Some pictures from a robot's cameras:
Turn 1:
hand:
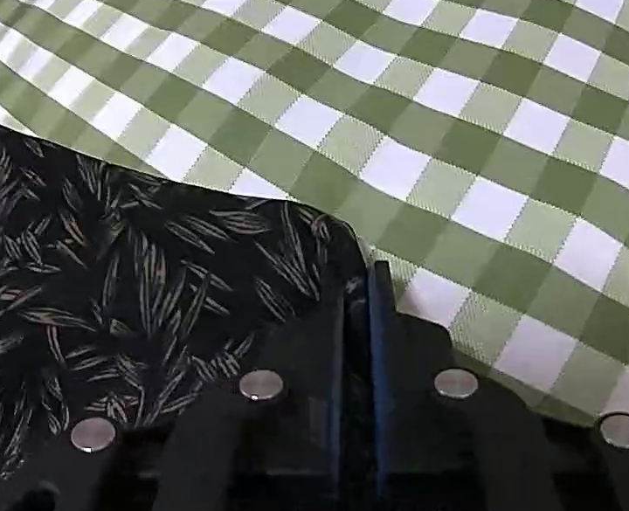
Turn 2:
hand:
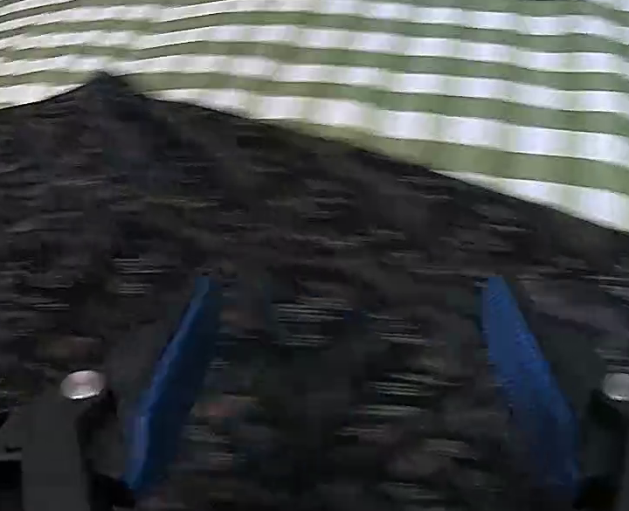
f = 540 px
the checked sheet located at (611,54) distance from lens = 0.221m.
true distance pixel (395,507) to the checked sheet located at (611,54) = 0.223m.
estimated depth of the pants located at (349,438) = 0.154m.
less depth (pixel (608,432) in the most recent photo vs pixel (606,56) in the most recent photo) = Pixel (608,432) in the most recent photo.
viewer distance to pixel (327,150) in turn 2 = 0.198m.
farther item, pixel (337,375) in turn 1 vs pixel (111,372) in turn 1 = Pixel (111,372) in turn 1.
